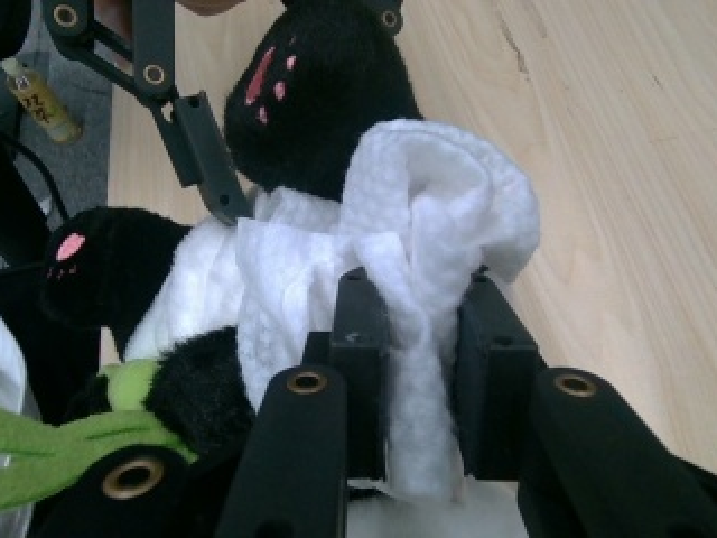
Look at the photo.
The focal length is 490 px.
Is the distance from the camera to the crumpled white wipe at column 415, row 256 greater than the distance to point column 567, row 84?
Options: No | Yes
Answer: No
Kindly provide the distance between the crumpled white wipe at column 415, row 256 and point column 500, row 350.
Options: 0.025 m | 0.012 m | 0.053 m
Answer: 0.025 m
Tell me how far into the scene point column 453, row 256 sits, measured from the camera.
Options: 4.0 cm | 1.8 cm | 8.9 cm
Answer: 8.9 cm
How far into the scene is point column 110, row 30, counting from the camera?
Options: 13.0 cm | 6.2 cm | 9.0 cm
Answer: 13.0 cm
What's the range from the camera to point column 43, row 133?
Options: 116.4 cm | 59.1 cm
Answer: 116.4 cm
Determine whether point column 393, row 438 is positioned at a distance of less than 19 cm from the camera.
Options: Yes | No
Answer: Yes
